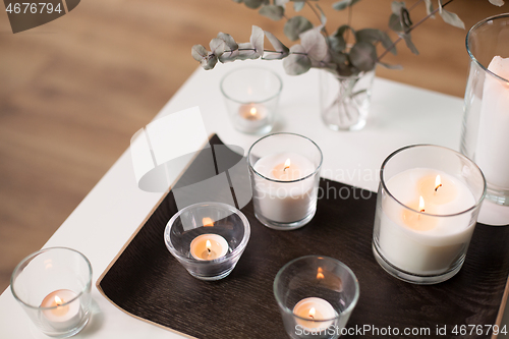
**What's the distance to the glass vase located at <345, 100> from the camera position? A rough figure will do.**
~934 millimetres.

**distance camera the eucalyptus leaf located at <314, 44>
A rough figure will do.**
~801 millimetres.

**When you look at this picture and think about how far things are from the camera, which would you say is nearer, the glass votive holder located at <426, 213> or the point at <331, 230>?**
The glass votive holder located at <426, 213>.

